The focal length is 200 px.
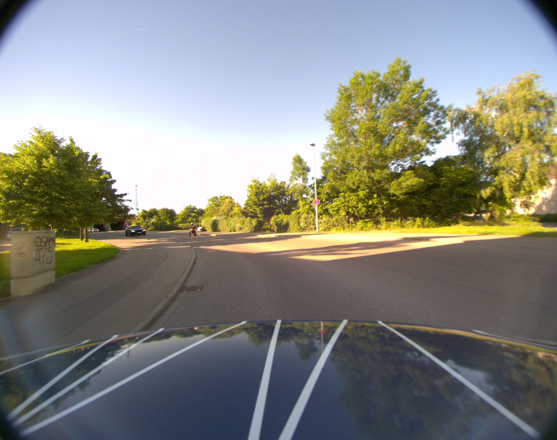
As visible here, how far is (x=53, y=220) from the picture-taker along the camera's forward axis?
38.7 feet

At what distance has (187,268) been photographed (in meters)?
7.20

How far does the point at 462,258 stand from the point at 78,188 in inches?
775

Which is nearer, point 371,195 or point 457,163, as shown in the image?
point 371,195

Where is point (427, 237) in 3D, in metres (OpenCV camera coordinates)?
(8.91, 0.92, 11.77)

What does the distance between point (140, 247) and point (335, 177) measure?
1831cm

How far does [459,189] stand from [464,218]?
10.9 ft

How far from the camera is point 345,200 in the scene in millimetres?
17986

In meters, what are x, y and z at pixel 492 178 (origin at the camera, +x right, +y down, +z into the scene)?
(20.49, -4.17, 18.80)

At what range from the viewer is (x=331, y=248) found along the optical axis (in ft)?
34.1

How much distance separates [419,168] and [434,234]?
617 centimetres

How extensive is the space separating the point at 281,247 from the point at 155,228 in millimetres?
49475

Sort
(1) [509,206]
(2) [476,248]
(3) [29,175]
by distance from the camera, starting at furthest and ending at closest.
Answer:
(1) [509,206], (3) [29,175], (2) [476,248]

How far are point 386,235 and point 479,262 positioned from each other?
8.79 m

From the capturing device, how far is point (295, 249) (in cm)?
1057

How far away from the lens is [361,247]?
9.95 metres

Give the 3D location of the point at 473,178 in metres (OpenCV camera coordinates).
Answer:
(16.90, -3.83, 17.07)

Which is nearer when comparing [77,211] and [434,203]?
[77,211]

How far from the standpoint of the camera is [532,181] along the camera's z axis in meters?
13.9

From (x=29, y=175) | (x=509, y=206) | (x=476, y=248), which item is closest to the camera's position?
(x=476, y=248)

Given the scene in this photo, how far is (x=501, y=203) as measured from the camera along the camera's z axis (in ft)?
56.0

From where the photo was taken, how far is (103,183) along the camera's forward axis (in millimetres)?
16853

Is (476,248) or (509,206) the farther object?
(509,206)
